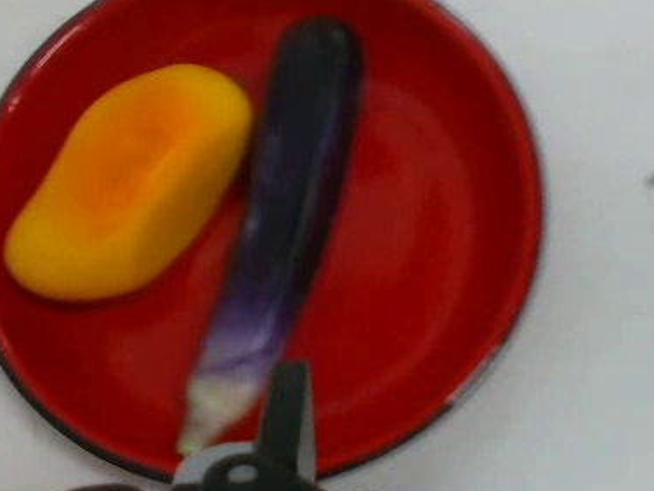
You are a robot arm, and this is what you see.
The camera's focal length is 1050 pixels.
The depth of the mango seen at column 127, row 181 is 16.5 inches.
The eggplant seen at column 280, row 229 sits 16.6 inches from the camera.
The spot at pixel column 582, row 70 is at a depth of 18.7 inches.
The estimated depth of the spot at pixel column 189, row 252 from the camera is 18.0 inches.
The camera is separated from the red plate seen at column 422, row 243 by 17.6 inches.
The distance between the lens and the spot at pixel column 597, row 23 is 19.1 inches.
